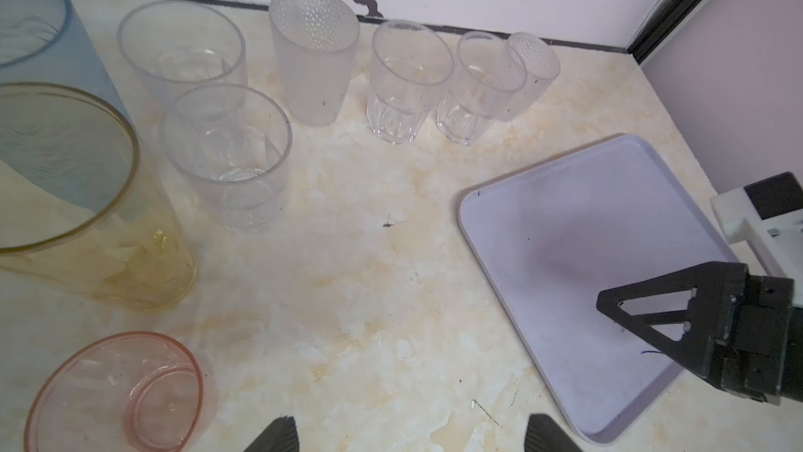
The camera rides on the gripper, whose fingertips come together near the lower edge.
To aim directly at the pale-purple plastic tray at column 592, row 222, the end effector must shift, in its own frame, down.
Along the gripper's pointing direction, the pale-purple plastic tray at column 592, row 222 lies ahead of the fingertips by 32.8 cm.
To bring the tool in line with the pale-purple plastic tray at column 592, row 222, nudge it right.
